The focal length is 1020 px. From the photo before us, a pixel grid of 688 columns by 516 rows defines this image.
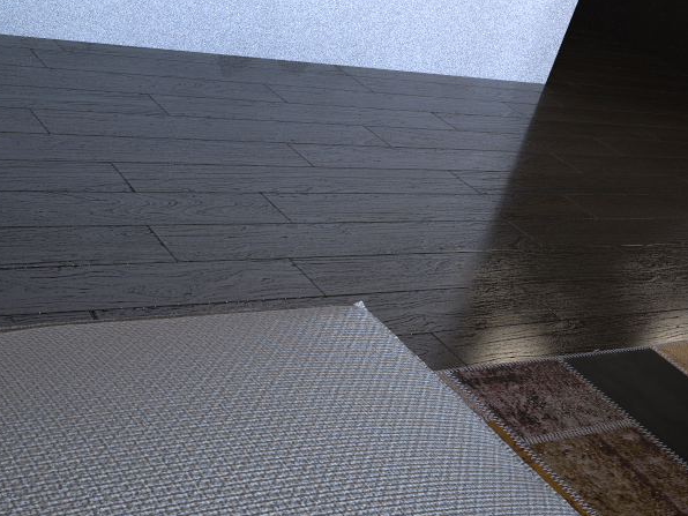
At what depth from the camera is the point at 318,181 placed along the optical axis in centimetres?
259

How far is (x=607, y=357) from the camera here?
85.2 inches

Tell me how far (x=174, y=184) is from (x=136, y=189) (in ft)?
0.37

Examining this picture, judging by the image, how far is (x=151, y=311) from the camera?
180 centimetres

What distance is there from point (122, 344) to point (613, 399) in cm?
124

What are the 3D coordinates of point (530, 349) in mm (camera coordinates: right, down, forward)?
(375, 184, 2113)

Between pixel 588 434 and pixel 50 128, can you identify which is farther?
pixel 50 128

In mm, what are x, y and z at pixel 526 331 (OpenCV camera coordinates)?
(379, 153, 2179)

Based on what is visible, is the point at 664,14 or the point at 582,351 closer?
the point at 582,351

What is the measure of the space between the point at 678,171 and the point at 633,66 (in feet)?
5.56

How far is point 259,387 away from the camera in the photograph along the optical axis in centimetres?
99

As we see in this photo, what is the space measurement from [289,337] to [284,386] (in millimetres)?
127

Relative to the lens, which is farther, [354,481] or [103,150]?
[103,150]

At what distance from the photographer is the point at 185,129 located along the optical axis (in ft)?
8.67

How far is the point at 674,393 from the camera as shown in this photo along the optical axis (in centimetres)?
211

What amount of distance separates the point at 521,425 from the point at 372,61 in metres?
2.17

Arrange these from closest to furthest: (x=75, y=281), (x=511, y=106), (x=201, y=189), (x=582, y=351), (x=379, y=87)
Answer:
(x=75, y=281)
(x=582, y=351)
(x=201, y=189)
(x=379, y=87)
(x=511, y=106)

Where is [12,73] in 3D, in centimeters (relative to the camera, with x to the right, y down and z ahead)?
(-88, -49, 265)

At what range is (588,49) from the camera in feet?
17.4

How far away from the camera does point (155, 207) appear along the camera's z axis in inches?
85.9

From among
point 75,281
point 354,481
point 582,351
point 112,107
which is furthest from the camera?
point 112,107

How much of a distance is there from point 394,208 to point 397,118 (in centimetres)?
77

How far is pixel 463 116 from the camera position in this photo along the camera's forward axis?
352 centimetres
